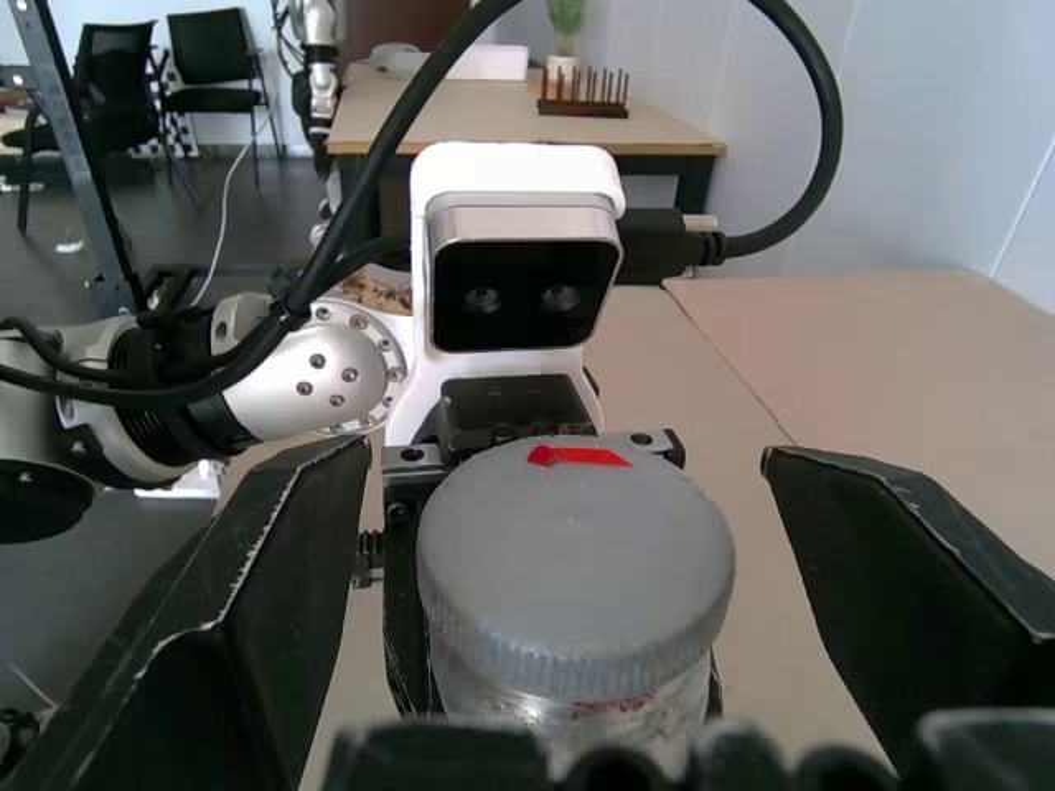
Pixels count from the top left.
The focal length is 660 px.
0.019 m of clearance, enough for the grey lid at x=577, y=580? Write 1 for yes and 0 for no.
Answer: 0
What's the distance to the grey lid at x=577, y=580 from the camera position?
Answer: I'd say 86 mm.
